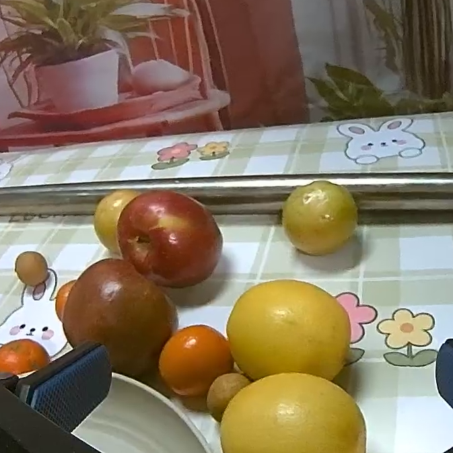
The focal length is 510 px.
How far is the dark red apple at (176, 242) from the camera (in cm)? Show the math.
Real span ≈ 7.2 cm
Endpoints: (124, 207), (214, 267)
Span in the image = √((214 − 124)² + (267 − 207)²) = 108 px
Distance from the camera = focal length × real span ÷ span in the image = 510 × 7.2 ÷ 108 = 34.0 cm
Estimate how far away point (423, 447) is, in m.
0.219
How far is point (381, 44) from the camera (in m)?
0.661
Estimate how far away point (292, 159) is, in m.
0.456
